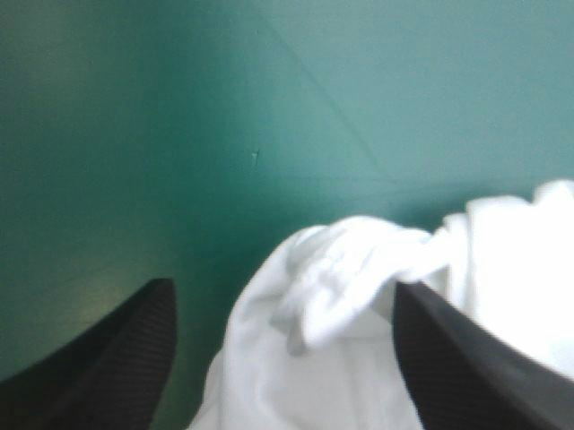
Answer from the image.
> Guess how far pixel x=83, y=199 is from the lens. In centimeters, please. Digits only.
17.5
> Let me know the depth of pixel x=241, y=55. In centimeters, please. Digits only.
17.3
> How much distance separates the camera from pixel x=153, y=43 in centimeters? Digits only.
17.4
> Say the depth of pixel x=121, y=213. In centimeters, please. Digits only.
17.5
